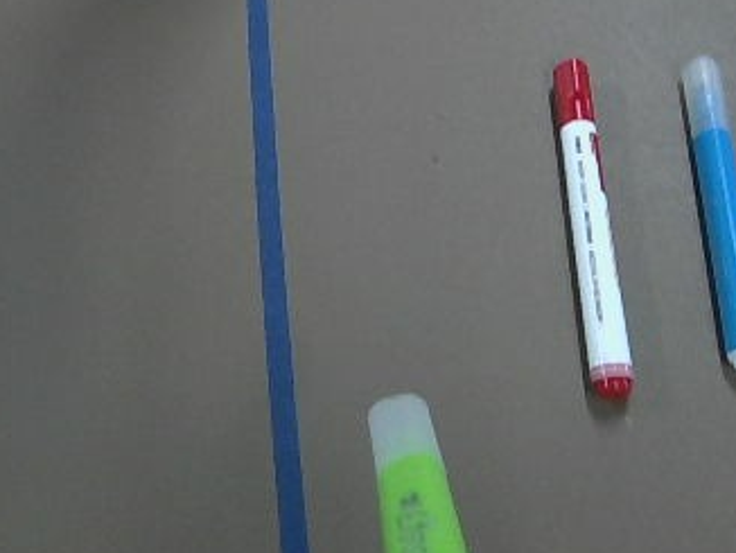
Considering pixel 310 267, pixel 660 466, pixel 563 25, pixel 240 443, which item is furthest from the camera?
pixel 563 25

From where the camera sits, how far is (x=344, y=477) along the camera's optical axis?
39.5 centimetres

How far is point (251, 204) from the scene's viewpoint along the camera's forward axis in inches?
17.68

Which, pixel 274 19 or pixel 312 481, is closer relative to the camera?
pixel 312 481

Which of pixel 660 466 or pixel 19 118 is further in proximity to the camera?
pixel 19 118

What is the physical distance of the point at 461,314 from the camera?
16.32 inches

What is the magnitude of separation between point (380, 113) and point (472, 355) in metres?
0.121

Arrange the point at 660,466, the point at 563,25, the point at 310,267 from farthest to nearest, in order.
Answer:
the point at 563,25
the point at 310,267
the point at 660,466

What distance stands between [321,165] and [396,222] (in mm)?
44

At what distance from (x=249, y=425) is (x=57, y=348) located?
9.0cm

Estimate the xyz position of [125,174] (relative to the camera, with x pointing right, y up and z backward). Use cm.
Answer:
(-10.9, 4.6, -46.5)

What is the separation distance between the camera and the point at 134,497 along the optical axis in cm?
40.3

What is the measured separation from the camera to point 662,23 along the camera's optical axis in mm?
458

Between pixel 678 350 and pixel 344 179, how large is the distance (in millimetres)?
154

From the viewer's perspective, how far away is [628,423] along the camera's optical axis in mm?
388

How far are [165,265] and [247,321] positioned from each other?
4.6 cm

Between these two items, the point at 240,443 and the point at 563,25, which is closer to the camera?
the point at 240,443

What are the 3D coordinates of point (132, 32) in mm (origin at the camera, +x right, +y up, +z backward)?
(-115, 118, -499)

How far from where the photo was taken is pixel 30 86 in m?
0.494

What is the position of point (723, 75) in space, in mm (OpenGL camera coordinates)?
(153, 86, -442)

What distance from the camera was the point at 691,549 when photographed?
14.44 inches

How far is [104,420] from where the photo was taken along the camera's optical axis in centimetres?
41.8

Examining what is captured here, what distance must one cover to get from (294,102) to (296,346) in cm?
11.7
